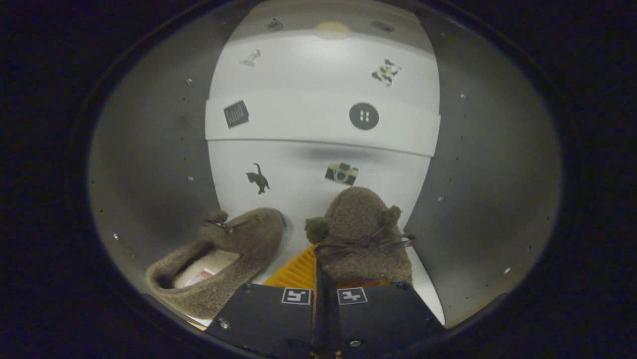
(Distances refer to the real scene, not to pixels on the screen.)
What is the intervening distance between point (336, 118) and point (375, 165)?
0.298ft

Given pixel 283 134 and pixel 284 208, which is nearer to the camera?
pixel 283 134

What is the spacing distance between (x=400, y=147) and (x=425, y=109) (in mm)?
78

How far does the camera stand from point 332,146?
21.0 cm

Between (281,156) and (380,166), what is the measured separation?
14.0 centimetres

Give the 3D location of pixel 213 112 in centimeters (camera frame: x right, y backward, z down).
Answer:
(-17.5, -18.8, -13.3)

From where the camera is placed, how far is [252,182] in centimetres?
24.4

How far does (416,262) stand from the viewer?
7.90 inches

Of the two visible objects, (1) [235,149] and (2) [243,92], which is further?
(1) [235,149]

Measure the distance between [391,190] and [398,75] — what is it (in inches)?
7.69

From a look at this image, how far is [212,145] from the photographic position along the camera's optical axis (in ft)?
0.71

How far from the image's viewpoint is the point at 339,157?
216mm

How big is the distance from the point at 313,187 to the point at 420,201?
0.17 metres

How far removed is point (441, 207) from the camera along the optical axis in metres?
0.18

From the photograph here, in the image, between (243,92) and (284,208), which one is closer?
(243,92)

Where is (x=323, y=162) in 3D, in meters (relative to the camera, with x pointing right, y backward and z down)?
(0.000, -0.221, -0.036)

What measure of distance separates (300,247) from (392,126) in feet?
0.79

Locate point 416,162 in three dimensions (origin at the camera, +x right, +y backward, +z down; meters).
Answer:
(0.136, -0.210, -0.039)

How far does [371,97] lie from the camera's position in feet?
0.57

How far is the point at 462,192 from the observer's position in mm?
138

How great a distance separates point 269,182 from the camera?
24.1 cm
